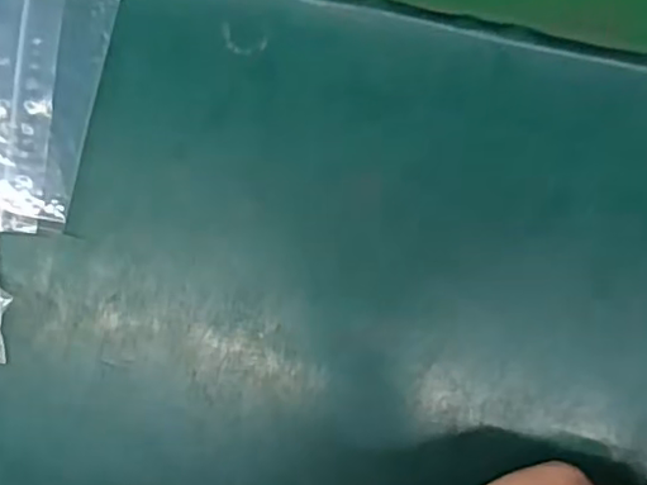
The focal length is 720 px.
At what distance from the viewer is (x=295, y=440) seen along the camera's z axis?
0.251m

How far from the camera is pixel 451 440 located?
9.87 inches

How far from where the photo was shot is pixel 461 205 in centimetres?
26.2

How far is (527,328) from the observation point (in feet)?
0.847

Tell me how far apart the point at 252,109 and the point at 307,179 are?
3.2 centimetres

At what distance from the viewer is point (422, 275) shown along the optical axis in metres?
0.260

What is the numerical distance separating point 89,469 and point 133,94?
0.138 metres

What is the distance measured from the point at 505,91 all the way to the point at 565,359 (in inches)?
3.70

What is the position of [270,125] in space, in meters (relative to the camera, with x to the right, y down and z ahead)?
(-0.020, -0.042, 0.265)

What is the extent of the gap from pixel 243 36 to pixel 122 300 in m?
0.106

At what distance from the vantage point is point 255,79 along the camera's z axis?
0.267 m

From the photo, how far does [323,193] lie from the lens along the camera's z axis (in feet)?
0.861

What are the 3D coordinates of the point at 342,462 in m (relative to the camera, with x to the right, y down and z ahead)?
(0.006, 0.077, 0.248)

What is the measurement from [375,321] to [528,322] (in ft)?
0.170

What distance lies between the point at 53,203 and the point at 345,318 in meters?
0.112

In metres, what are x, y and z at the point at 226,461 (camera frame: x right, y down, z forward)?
(-0.035, 0.078, 0.250)

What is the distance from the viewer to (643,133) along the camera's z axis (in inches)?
10.52

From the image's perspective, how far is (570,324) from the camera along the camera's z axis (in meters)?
0.259
